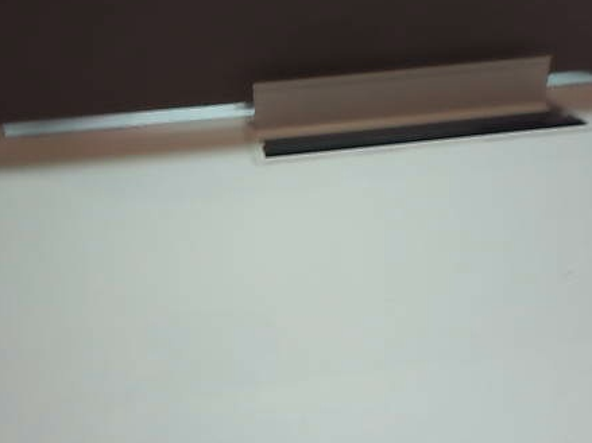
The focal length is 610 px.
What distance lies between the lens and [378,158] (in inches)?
26.20

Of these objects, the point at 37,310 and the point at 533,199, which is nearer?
the point at 37,310

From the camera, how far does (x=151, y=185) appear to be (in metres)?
0.625

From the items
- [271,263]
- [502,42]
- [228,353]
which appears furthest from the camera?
[502,42]

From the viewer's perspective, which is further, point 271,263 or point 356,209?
point 356,209

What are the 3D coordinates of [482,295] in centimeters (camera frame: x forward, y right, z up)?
(44.1, 13.2, -5.3)

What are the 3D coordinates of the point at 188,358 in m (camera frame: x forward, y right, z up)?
(0.389, -0.069, -0.088)

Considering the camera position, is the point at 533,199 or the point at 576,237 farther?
the point at 533,199

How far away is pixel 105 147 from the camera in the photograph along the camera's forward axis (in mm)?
723

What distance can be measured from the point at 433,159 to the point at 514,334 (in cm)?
29.0

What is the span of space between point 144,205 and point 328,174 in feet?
0.619

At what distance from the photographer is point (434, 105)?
2.572ft

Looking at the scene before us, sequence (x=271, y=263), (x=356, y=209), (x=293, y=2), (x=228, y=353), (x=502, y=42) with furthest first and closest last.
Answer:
(x=502, y=42), (x=293, y=2), (x=356, y=209), (x=271, y=263), (x=228, y=353)

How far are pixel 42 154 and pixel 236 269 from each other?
1.191ft

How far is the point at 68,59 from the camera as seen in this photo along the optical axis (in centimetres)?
72.5

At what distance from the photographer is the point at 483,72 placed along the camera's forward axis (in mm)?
779

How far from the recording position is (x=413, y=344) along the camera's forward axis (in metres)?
0.396

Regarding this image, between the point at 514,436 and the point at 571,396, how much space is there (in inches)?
1.92

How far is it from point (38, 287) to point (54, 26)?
0.374 meters

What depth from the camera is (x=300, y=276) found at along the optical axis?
18.47 inches

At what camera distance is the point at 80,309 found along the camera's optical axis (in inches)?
17.27

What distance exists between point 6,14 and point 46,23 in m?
0.044

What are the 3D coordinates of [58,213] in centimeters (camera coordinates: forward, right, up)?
(57.5, -22.6, 0.8)
